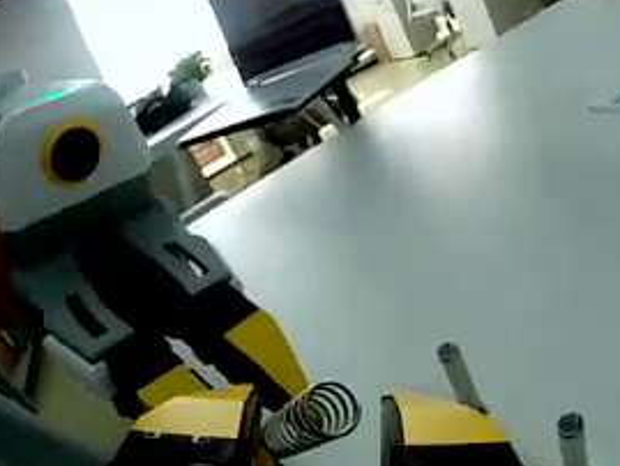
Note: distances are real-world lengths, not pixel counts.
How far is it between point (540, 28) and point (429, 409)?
100.5cm

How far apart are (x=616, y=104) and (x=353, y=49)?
20.77 inches

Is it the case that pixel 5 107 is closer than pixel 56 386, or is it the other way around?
pixel 5 107

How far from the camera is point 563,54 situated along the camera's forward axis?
0.690 metres

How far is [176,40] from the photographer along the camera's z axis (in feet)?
12.946

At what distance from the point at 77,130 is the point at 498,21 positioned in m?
3.947

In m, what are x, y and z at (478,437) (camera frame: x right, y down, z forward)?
(0.034, 0.042, 0.089)

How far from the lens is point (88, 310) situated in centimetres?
17.1

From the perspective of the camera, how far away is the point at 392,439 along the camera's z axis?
0.312ft

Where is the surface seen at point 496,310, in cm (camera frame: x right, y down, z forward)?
(13.2, 5.8, 32.9)

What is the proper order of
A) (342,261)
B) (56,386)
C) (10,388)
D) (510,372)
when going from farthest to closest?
1. (56,386)
2. (10,388)
3. (342,261)
4. (510,372)

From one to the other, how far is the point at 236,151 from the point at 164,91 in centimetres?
102.5

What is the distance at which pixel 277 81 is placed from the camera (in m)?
0.995

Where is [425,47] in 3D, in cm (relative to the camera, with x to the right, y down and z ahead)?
(110.6, -173.3, 430.5)

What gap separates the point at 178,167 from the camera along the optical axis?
209.7cm

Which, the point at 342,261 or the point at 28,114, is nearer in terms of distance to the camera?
the point at 28,114

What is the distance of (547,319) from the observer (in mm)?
297

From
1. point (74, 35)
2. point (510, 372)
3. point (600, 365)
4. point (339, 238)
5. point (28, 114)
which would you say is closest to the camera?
point (28, 114)

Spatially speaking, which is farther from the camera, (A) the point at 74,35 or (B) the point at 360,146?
(A) the point at 74,35

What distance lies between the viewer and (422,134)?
0.675m

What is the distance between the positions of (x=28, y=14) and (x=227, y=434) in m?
4.502

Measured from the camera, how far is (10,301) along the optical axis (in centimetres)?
21.2

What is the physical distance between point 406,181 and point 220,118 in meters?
0.517
